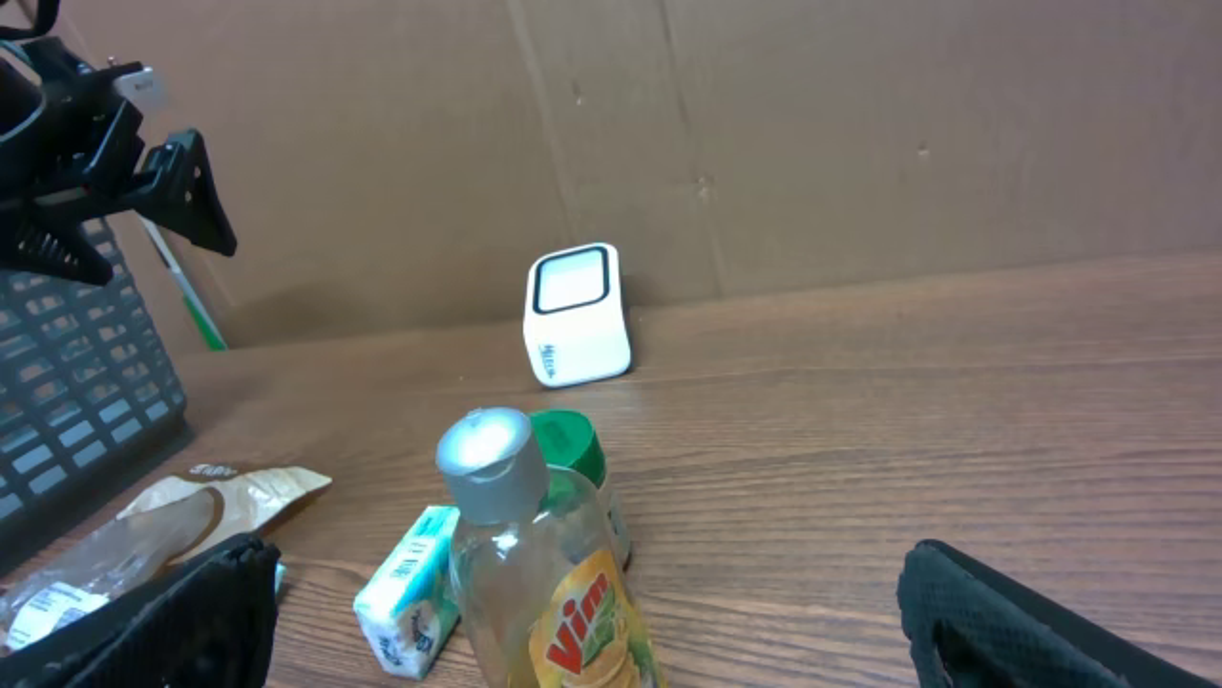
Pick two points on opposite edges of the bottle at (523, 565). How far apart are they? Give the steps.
Real span ≈ 5.4 cm
Opposite edges: (454, 591), (610, 533)
Span in pixels = √((610 - 454)² + (591 - 533)²) = 166 px
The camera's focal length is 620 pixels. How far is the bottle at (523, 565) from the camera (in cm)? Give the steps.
Distance from the camera = focal length · real span / span in pixels = 620 · 5.4 / 166 = 20.2 cm
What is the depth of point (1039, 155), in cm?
48.2
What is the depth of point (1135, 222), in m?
0.482
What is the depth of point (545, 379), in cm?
55.1
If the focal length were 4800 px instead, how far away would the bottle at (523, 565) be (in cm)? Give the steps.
Distance from the camera = focal length · real span / span in pixels = 4800 · 5.4 / 166 = 156.1 cm
